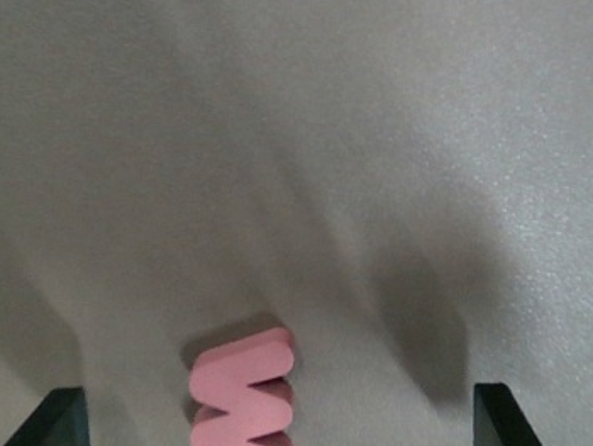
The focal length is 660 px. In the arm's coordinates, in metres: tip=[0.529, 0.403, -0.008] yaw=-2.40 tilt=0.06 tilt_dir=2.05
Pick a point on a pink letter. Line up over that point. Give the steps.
Pink letter: at (241, 390)
Spot straight below the gripper: (282, 394)
Error right in the image ~ -0.008 m
Error up in the image ~ 0.009 m
Image right, in the arm's axes = (cos(yaw), sin(yaw)) = (cos(-2.40), sin(-2.40)) = (-0.737, -0.675)
Image up, in the arm's axes = (-sin(yaw), cos(yaw)) = (0.675, -0.737)
Move = error right * image right + error up * image up = -0.008 * (-0.737, -0.675) + 0.009 * (0.675, -0.737) = (0.012, -0.001) m
Target = tip + move = (0.529, 0.403) + (0.012, -0.001) = (0.541, 0.402) m
Distance to move = sqrt(0.012**2 + (-0.001)**2) = 0.012 m
Lined up to begin with (within 0.02 m)? 0.012 < 0.02, so yes
